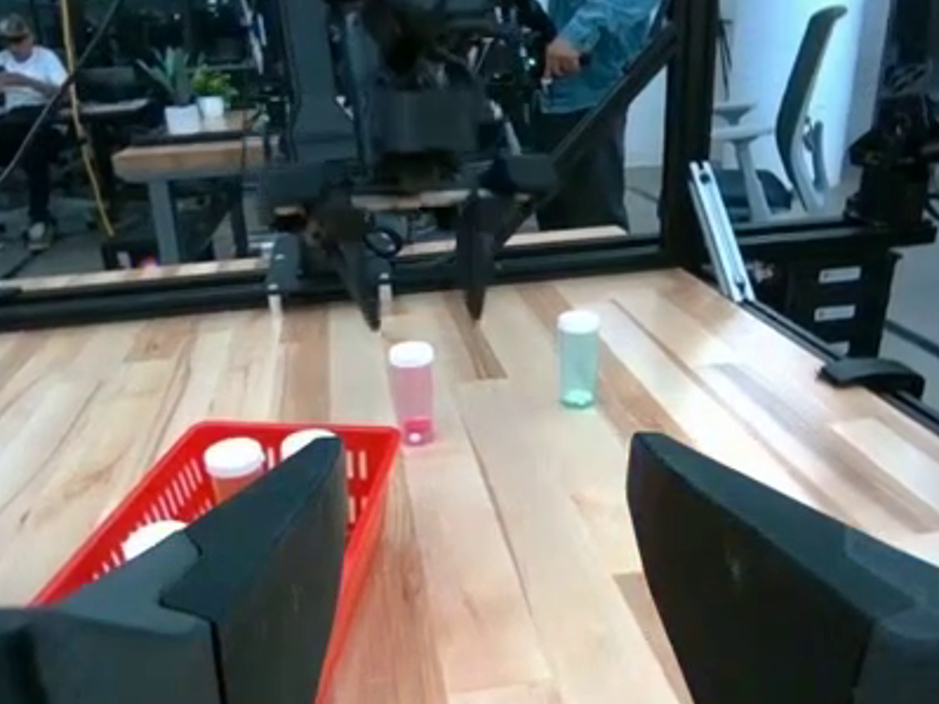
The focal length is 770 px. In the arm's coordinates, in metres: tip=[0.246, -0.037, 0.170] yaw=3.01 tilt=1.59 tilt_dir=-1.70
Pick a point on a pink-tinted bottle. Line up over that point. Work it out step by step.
Pink-tinted bottle: at (413, 396)
Spot straight below the gripper: below the picture
Gap right in the picture ≈ -0.025 m
Gap up in the picture ≈ 0.341 m
Picture right, in the arm's axes = (cos(yaw), sin(yaw)) = (cos(3.01), sin(3.01)) = (-0.991, 0.131)
Picture up, in the arm's axes = (-sin(yaw), cos(yaw)) = (-0.131, -0.991)
Move = gap right × picture right + gap up × picture up = -0.025 × (-0.991, 0.131) + 0.341 × (-0.131, -0.991) = (-0.020, -0.341) m
Target = tip + move = (0.246, -0.037) + (-0.020, -0.341) = (0.226, -0.378) m
Distance to move = √((-0.020)² + (-0.341)²) = 0.342 m
Lined up before the move (within 0.02 m)? 0.342 ≥ 0.02, so no
